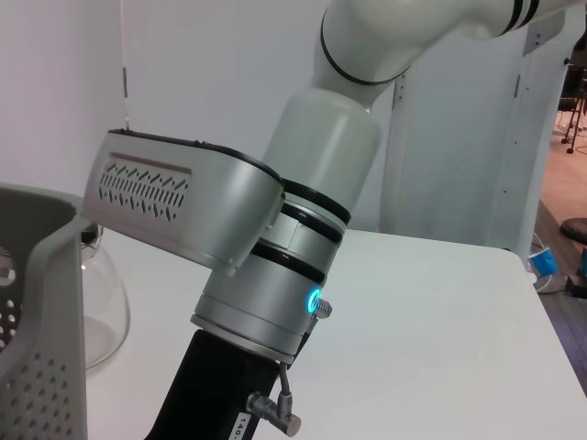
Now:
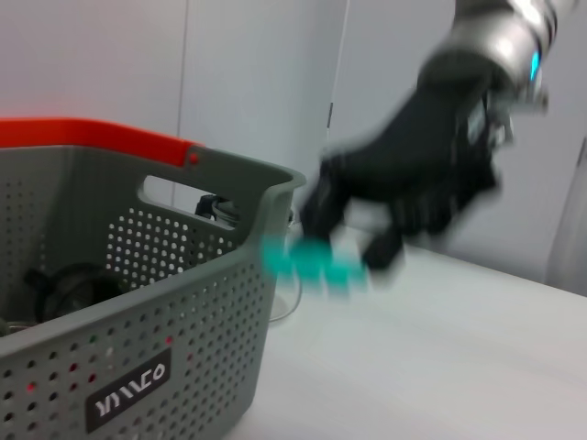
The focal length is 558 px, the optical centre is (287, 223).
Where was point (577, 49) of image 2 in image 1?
out of view
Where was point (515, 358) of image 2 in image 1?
[371, 330]
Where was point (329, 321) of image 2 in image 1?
[169, 341]
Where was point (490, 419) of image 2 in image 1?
[363, 418]
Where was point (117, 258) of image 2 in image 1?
out of view
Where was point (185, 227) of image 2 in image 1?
out of view
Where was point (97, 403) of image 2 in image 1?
out of view
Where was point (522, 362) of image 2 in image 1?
[379, 333]
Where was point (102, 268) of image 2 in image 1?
out of view
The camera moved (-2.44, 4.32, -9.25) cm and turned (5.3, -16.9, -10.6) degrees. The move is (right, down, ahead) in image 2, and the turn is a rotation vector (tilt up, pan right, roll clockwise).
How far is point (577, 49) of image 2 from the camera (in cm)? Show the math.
Same point in image 1: out of view, so can't triangulate
Depth: about 78.2 cm
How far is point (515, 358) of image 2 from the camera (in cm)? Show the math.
Same point in image 1: (371, 330)
Lens distortion: small
Without the rotation = (371, 330) rotated by (-5.3, 16.9, 10.6) degrees = (526, 429)
Disparity in y = 429 - 358 = 71 px
Pixels from centre = 429 - 223 = 206 px
Depth = (focal length * move down - pixels from centre * move ahead) / disparity = (558 * 4.32 - 206 * (-9.25)) / 71 = (2410.56 - (-1905.5)) / 71 = 4316.06 / 71 = 60.8 cm
